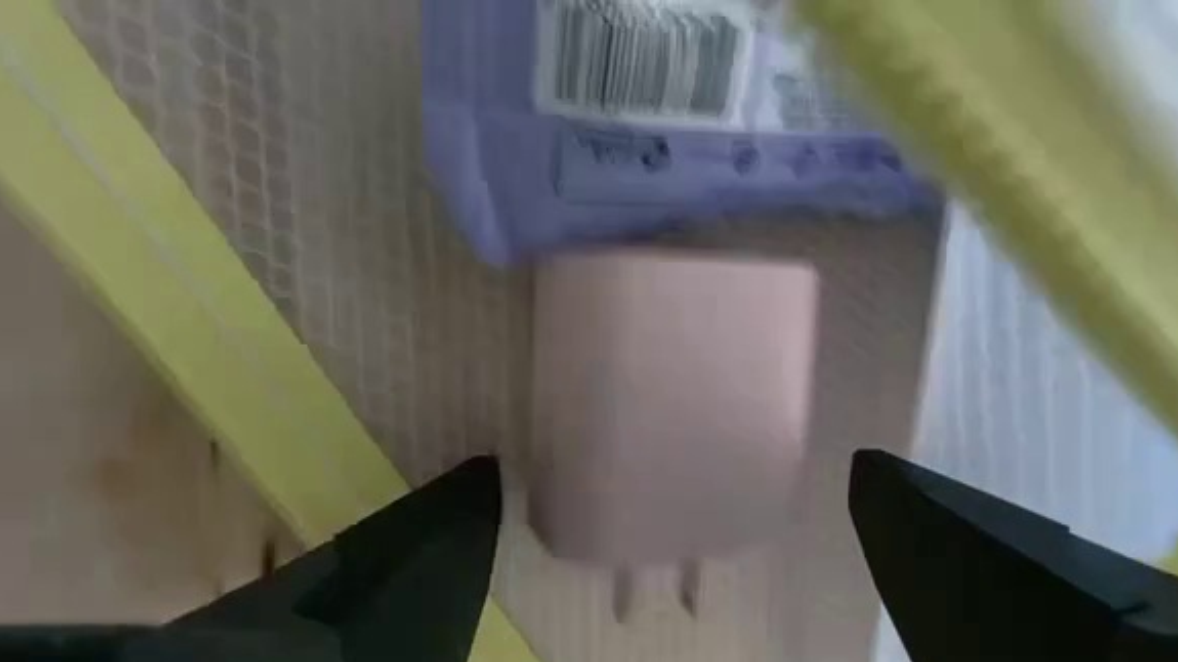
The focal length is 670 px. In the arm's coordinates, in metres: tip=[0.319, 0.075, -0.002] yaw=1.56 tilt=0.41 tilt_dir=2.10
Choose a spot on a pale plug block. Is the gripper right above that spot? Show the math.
Pale plug block: at (670, 400)
Going straight down, the gripper lands at: (681, 482)
Error right in the image ~ -0.005 m
Error up in the image ~ 0.016 m
Image right, in the arm's axes = (cos(yaw), sin(yaw)) = (cos(1.56), sin(1.56)) = (0.011, 1.000)
Image up, in the arm's axes = (-sin(yaw), cos(yaw)) = (-1.000, 0.011)
Move = error right * image right + error up * image up = -0.005 * (0.011, 1.000) + 0.016 * (-1.000, 0.011) = (-0.016, -0.005) m
New position = tip + move = (0.319, 0.075) + (-0.016, -0.005) = (0.303, 0.070) m
Length of the move = sqrt((-0.016)**2 + (-0.005)**2) = 0.017 m
Lined up (within 0.02 m)? 0.017 < 0.02, so yes
